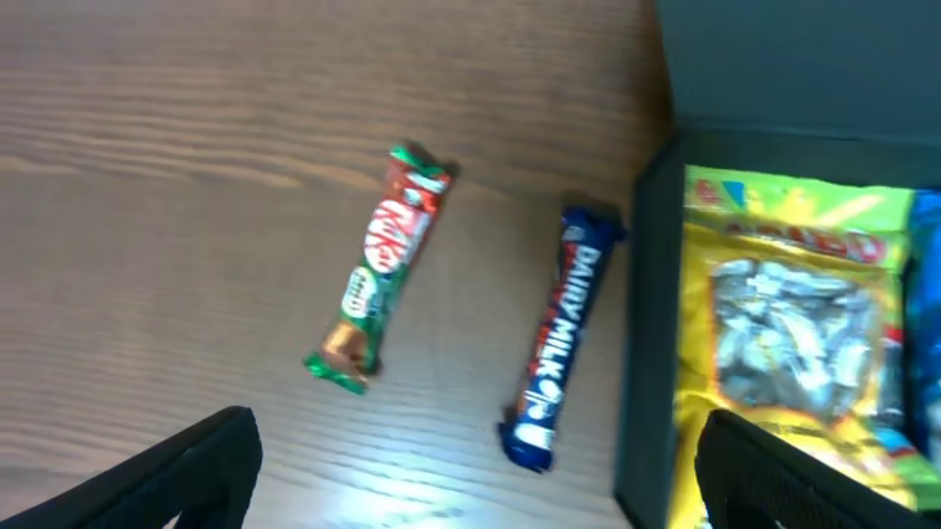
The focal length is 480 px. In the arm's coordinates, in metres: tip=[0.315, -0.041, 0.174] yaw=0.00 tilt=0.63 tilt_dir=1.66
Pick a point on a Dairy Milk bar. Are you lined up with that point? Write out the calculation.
Dairy Milk bar: pixel (562, 338)
Where the gripper would land if lowered straight down: (493, 378)
Offset right in the picture ≈ 0.037 m
Offset up in the picture ≈ 0.022 m
Picture right, in the arm's axes = (cos(yaw), sin(yaw)) = (cos(0.00), sin(0.00)) = (1.000, 0.000)
Picture up, in the arm's axes = (-sin(yaw), cos(yaw)) = (0.000, 1.000)
Move = offset right · picture right + offset up · picture up = 0.037 · (1.000, 0.000) + 0.022 · (0.000, 1.000) = (0.037, 0.022) m
New position = tip + move = (0.315, -0.041) + (0.037, 0.022) = (0.352, -0.019) m
Length of the move = √(0.037² + 0.022²) = 0.043 m
Lined up (within 0.02 m)? 0.043 ≥ 0.02, so no
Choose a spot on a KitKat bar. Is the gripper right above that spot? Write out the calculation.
KitKat bar: pixel (380, 268)
Where the gripper would land if lowered straight down: (493, 378)
Offset right in the picture ≈ -0.062 m
Offset up in the picture ≈ 0.060 m
Picture right, in the arm's axes = (cos(yaw), sin(yaw)) = (cos(0.00), sin(0.00)) = (1.000, 0.000)
Picture up, in the arm's axes = (-sin(yaw), cos(yaw)) = (0.000, 1.000)
Move = offset right · picture right + offset up · picture up = -0.062 · (1.000, 0.000) + 0.060 · (0.000, 1.000) = (-0.062, 0.060) m
New position = tip + move = (0.315, -0.041) + (-0.062, 0.060) = (0.253, 0.019) m
Length of the move = √((-0.062)² + 0.060²) = 0.086 m
Lined up (within 0.02 m)? 0.086 ≥ 0.02, so no
